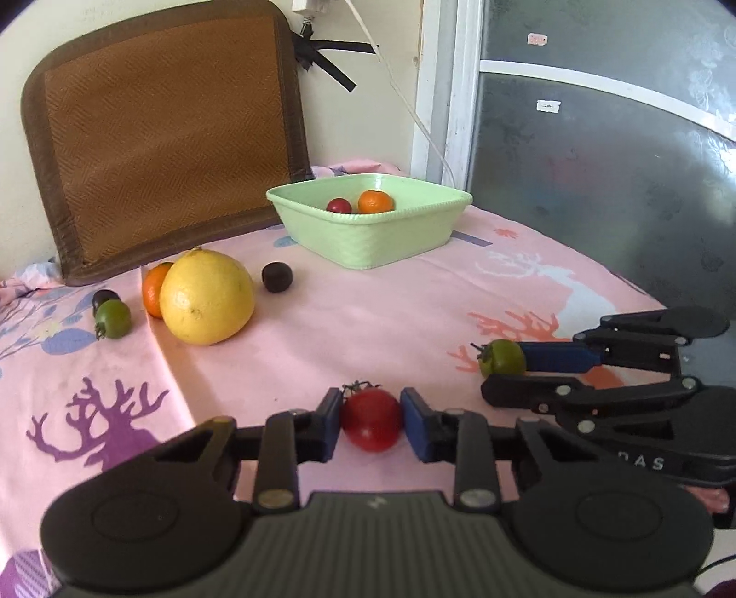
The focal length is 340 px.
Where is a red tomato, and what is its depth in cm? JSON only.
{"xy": [370, 424], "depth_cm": 13.2}
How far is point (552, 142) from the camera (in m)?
0.427
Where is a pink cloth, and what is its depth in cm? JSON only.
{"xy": [391, 317], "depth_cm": 23.6}
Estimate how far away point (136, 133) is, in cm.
30.1
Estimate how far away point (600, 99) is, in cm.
33.4
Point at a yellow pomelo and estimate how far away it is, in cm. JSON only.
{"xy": [207, 299], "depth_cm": 17.7}
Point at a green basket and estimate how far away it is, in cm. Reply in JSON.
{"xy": [368, 239], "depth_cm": 26.8}
